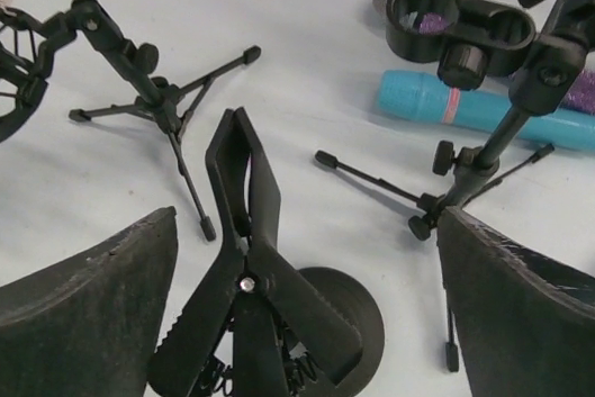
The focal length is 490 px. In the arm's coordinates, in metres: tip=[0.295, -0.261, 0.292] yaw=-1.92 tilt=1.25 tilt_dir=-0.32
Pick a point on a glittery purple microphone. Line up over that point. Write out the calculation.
Glittery purple microphone: at (588, 95)
Going straight down, the gripper lands at: (340, 300)
Error right in the picture ≈ 0.228 m
Error up in the picture ≈ 0.171 m
Picture right, in the arm's axes = (cos(yaw), sin(yaw)) = (cos(-1.92), sin(-1.92)) = (-0.342, -0.940)
Picture up, in the arm's axes = (-sin(yaw), cos(yaw)) = (0.940, -0.342)
Move = error right · picture right + error up · picture up = 0.228 · (-0.342, -0.940) + 0.171 · (0.940, -0.342) = (0.083, -0.273) m
New position = tip + move = (0.295, -0.261) + (0.083, -0.273) = (0.378, -0.534) m
Distance to move = √(0.083² + (-0.273)²) = 0.285 m
Lined up before the move (within 0.02 m)? 0.285 ≥ 0.02, so no
